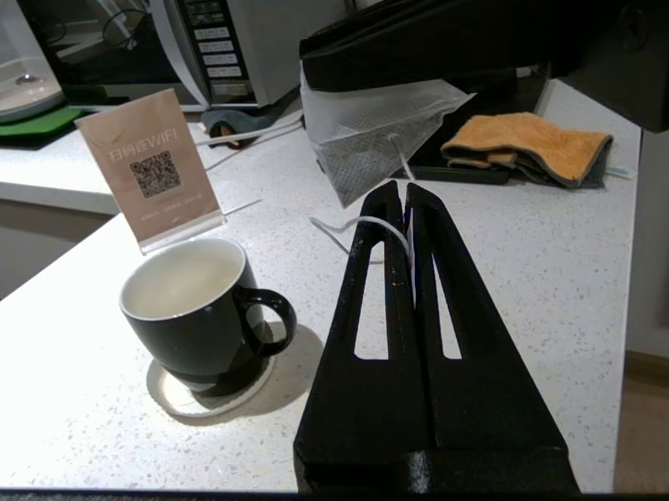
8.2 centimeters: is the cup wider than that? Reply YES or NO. YES
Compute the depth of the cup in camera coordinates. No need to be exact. 39 centimeters
